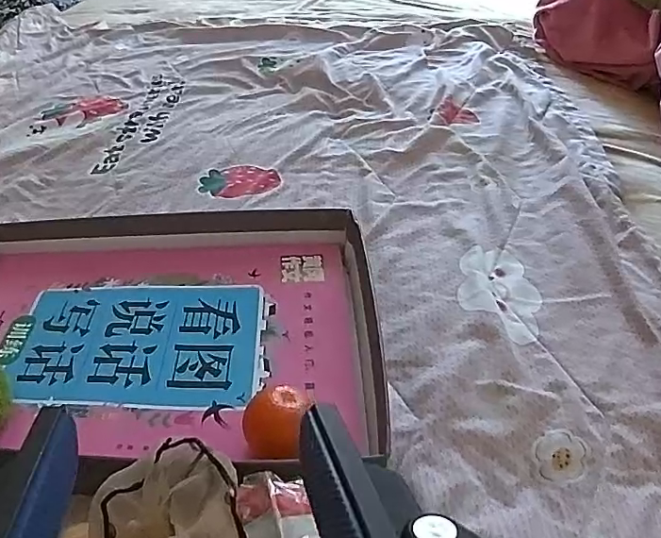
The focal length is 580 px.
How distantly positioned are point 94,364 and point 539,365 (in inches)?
11.22

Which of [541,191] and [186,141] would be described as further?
[186,141]

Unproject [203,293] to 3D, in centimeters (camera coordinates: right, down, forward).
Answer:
(-8.9, 1.7, 40.1)

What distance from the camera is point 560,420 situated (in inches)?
12.68

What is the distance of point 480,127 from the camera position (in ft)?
2.064

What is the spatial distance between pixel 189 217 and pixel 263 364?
5.92 inches

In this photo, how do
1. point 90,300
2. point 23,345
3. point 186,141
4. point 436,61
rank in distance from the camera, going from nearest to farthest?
point 23,345
point 90,300
point 186,141
point 436,61

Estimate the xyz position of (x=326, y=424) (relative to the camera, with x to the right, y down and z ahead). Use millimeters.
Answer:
(0, 31, 114)

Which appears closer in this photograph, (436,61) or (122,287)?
(122,287)

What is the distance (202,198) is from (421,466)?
0.322 metres

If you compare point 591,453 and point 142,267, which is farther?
point 142,267

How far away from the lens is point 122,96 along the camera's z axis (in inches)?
27.20

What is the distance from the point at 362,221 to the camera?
48.5cm

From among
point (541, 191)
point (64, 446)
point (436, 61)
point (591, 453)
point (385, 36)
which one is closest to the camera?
point (64, 446)

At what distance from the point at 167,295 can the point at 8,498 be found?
324 mm

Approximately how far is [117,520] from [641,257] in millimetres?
437

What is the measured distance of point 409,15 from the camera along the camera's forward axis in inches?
42.10

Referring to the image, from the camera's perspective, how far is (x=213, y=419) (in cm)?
31.0

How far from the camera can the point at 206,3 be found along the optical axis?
118.0cm

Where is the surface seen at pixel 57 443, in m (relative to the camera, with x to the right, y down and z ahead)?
(-0.051, 0.034, 0.099)

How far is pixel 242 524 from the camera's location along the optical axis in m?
0.193

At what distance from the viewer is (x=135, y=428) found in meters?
0.300
